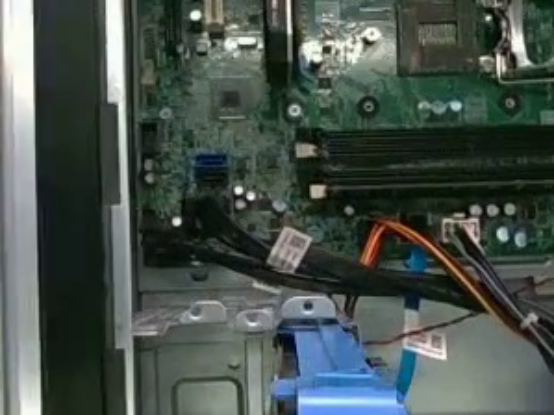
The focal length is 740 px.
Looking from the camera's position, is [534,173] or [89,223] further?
[534,173]

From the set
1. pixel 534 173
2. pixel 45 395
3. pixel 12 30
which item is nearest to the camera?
pixel 45 395

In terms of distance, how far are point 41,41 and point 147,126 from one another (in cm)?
15.2

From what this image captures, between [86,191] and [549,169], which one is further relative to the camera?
[549,169]

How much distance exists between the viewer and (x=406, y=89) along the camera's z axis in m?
0.39

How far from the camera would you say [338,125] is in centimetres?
38.6

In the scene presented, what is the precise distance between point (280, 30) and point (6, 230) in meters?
0.19

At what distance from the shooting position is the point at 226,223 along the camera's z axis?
0.32m

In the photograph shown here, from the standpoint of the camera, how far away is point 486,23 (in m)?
0.39

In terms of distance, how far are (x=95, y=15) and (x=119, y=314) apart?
92 mm

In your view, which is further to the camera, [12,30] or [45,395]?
[12,30]

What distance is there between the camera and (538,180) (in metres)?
0.37

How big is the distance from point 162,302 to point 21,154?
0.11 m

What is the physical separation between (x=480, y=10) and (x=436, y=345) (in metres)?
0.18

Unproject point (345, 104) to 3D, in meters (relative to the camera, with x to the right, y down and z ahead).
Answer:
(0.036, -0.054, 0.387)

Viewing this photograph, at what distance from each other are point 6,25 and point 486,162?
10.55 inches

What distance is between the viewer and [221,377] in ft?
1.28

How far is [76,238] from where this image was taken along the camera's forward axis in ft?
0.73

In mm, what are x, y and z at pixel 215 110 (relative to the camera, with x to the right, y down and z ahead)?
(-32, -50, 385)

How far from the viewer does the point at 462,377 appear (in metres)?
0.40

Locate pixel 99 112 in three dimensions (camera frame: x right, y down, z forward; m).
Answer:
(-0.055, -0.029, 0.229)

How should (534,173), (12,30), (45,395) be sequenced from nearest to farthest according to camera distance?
1. (45,395)
2. (534,173)
3. (12,30)

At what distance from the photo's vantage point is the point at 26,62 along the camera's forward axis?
1.326ft
